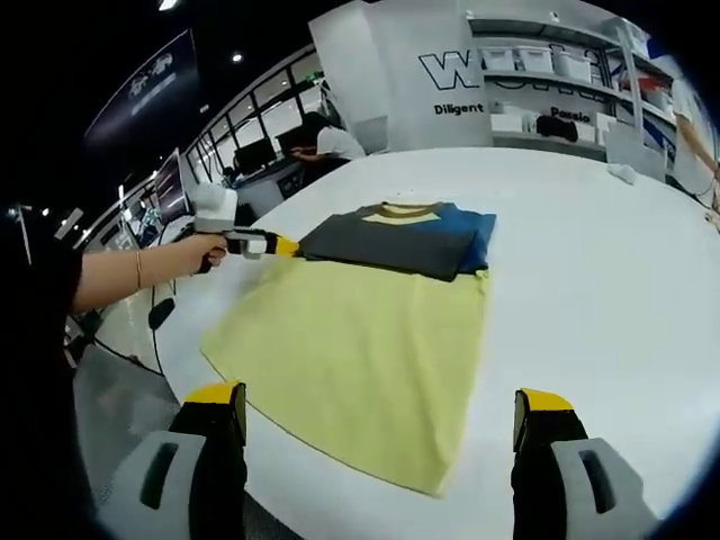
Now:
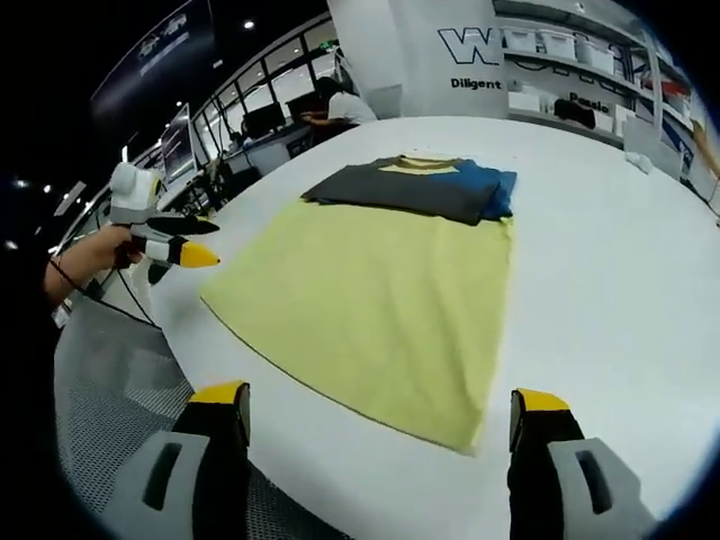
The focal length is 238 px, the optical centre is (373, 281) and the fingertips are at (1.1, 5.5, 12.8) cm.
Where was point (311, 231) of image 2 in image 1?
[299, 289]
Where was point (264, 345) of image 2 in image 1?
[259, 400]
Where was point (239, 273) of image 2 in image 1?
[234, 329]
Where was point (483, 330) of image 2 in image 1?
[453, 389]
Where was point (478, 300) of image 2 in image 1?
[450, 361]
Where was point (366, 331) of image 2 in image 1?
[347, 390]
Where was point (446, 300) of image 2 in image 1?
[420, 363]
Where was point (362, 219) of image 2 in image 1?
[346, 278]
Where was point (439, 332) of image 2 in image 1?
[412, 391]
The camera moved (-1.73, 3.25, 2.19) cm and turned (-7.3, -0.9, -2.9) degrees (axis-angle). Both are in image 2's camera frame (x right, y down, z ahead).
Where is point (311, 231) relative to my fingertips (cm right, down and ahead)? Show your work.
In image 1: (299, 289)
Lens distortion: too large to triangulate
Estimated depth ≈ 31.4 cm
Right of the camera ≈ -8.5 cm
Down from the camera ≈ -7.0 cm
From the fingertips = (right, down, depth) - fingertips = (-8.5, -7.0, 31.4) - (1.1, 5.5, 12.8) = (-9.6, -12.5, 18.6) cm
If I closed now, would that point be between the fingertips? no
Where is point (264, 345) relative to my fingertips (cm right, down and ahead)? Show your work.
In image 1: (259, 400)
Lens distortion: too large to triangulate
Estimated depth ≈ 19.4 cm
Right of the camera ≈ -9.8 cm
Down from the camera ≈ 5.8 cm
From the fingertips = (right, down, depth) - fingertips = (-9.8, 5.8, 19.4) - (1.1, 5.5, 12.8) = (-10.9, 0.3, 6.6) cm
If I closed now, would that point be between the fingertips? no
